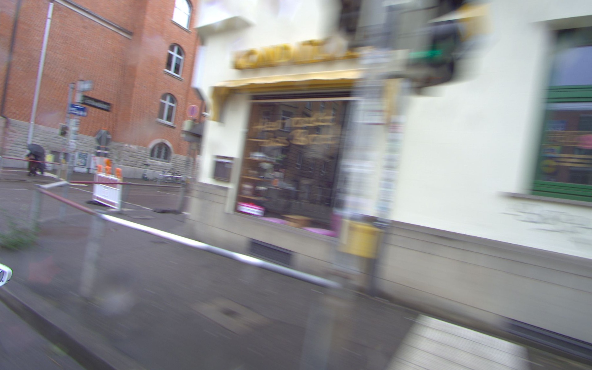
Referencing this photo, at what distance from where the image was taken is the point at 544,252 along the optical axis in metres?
3.26

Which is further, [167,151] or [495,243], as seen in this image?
[167,151]

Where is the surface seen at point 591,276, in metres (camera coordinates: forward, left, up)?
(2.97, -2.88, -0.78)

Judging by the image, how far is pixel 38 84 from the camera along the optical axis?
20.6m

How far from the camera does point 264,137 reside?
5770 mm

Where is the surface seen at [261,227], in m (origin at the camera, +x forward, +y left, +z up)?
(5.29, 0.62, -0.57)

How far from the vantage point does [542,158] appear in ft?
11.7

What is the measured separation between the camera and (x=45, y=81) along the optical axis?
68.6ft

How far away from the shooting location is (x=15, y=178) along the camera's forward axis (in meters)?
15.7

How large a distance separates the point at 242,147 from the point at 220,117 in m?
0.84

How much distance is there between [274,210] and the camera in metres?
9.23

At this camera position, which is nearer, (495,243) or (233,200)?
(495,243)

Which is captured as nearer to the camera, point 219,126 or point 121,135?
point 219,126

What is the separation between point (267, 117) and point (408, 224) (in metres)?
3.57

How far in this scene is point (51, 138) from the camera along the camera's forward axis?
21.6 meters

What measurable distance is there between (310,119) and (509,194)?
295cm

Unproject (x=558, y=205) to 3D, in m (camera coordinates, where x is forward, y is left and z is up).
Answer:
(3.24, -2.78, -0.12)

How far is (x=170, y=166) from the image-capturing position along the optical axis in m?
27.7

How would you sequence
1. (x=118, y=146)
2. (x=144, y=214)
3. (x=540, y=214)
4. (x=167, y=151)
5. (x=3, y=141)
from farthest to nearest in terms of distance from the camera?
1. (x=167, y=151)
2. (x=118, y=146)
3. (x=3, y=141)
4. (x=144, y=214)
5. (x=540, y=214)

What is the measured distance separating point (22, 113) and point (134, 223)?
65.0ft

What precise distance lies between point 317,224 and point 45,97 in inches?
912

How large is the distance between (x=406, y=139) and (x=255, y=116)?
3.04 metres

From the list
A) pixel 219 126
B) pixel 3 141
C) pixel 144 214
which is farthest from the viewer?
pixel 3 141
